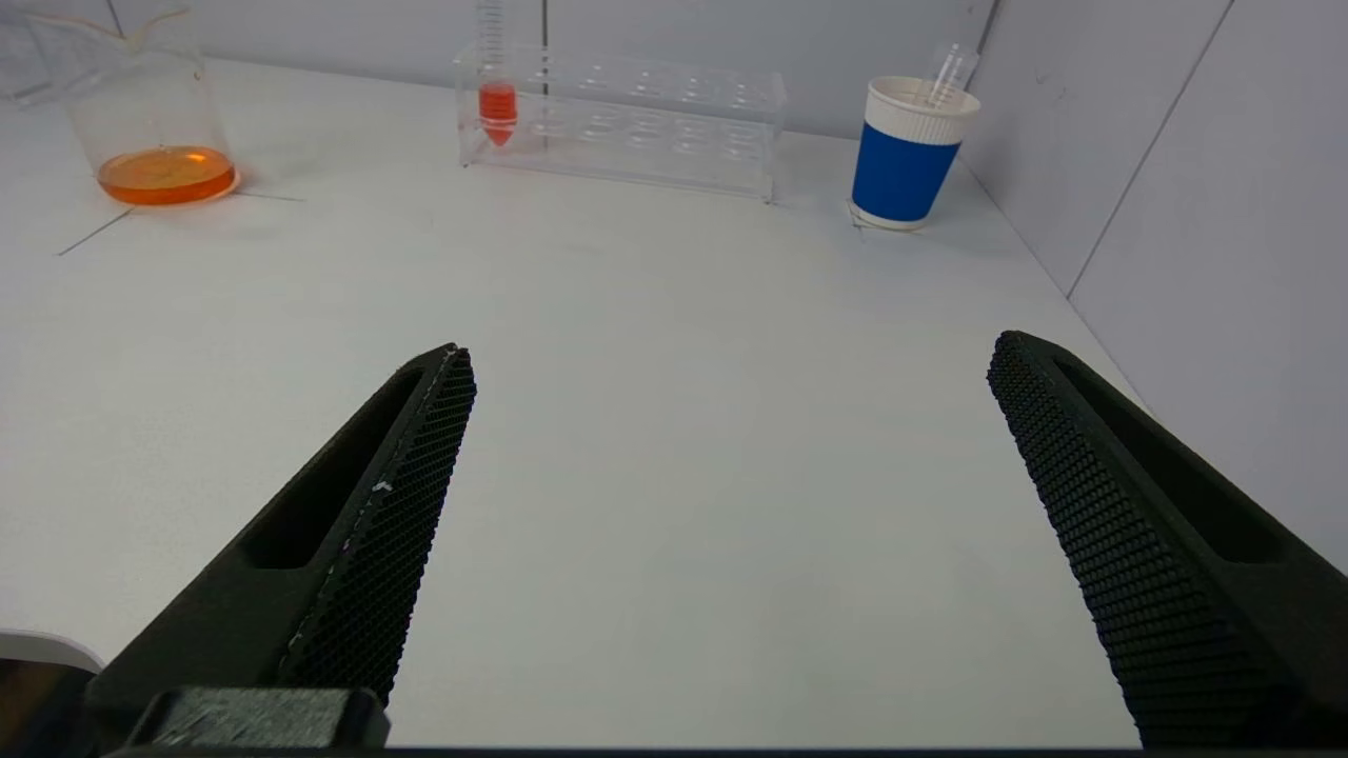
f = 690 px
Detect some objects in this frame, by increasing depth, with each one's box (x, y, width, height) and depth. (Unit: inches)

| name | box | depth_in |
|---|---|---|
| glass beaker | [22, 0, 216, 205] | 15.2 |
| blue paper cup | [851, 76, 129, 154] | 18.2 |
| clear plastic tube | [476, 0, 42, 146] | 19.7 |
| clear test tube rack | [454, 44, 332, 158] | 20.9 |
| clear plastic tube | [914, 43, 65, 66] | 24.7 |

